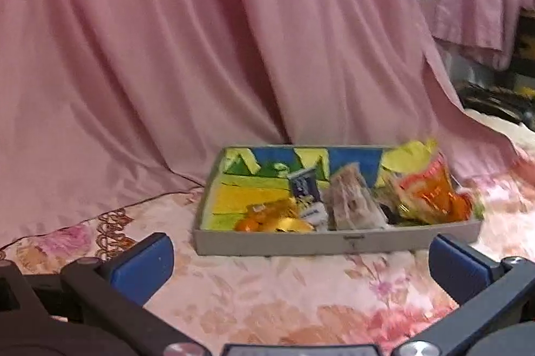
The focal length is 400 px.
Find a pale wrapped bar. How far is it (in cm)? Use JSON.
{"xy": [350, 202], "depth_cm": 47.3}
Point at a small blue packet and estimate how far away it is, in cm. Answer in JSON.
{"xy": [304, 186], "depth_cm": 56.7}
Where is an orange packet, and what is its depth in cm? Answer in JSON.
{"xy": [431, 191], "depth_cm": 47.8}
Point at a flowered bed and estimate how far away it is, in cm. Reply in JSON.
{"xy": [288, 299], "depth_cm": 38.6}
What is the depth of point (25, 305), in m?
0.06
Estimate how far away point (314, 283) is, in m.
0.41
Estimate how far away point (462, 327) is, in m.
0.07
